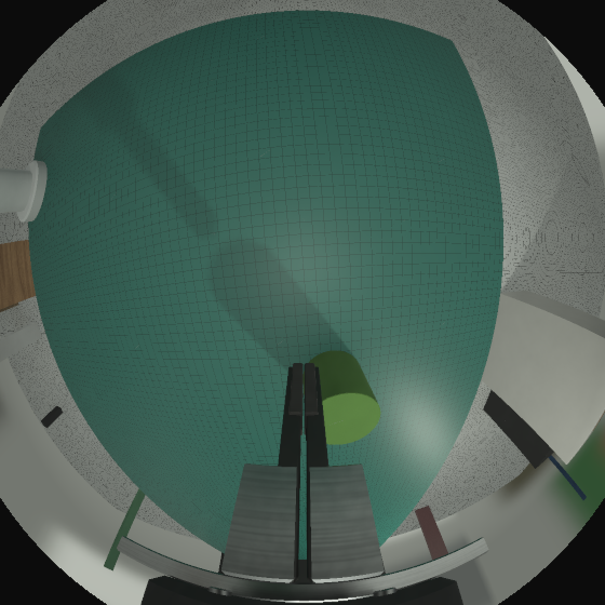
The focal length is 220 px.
ok so the cylinder at x=345, y=398 and the spot at x=335, y=265, which one is further away from the camera in this shot -> spot at x=335, y=265
What's the distance from my viewpoint to the spot at x=236, y=467? Report lengths in cm. Leave out the unit. -> 23.1
depth from camera for the spot at x=470, y=441
Report lengths in cm. Leave out the unit. -> 133.1
Quick one: depth of the spot at x=177, y=117? Report lengths in cm. Leave out the unit. -> 12.6
The spot at x=244, y=255 is how far from the camera? Report lengths in cm. Leave out the unit. -> 16.2
Estimate the true distance between the spot at x=244, y=255 and the cylinder at x=345, y=398. Report lengths in cm. Leave out the unit. -> 12.3
Find the distance between the spot at x=484, y=129 and the camera. Report lengths in cm. Leave out the unit. -> 12.8
